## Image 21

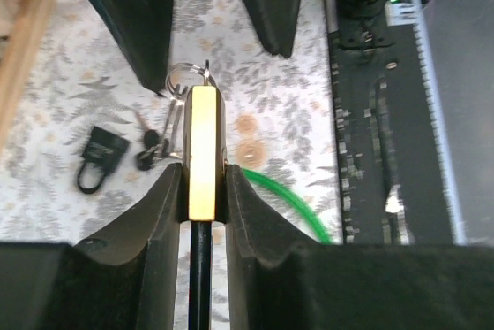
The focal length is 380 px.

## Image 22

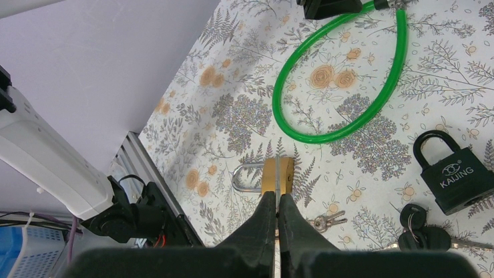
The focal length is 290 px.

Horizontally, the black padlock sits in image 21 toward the left.
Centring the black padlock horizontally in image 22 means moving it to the left.
